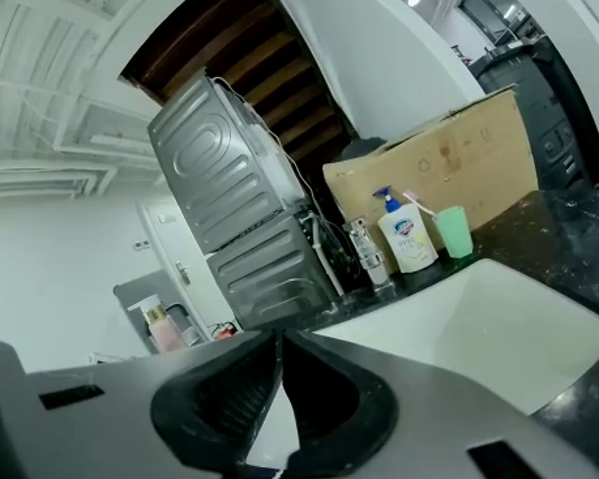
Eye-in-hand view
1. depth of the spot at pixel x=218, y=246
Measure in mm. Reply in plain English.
The range from the camera to the spot at pixel x=218, y=246 is 861 mm.
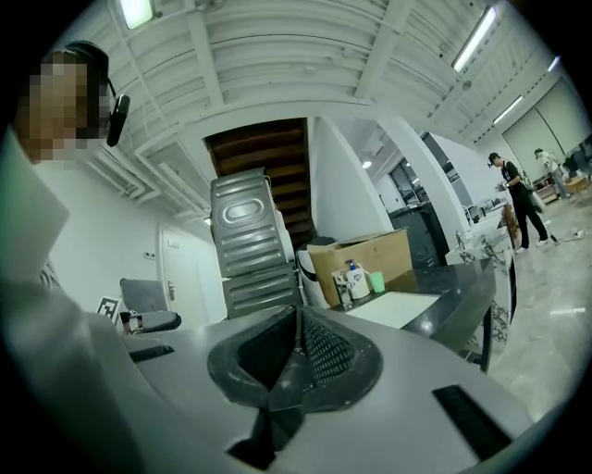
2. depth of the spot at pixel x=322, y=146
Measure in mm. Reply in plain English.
The range from the camera to the spot at pixel x=322, y=146 is 1609 mm.
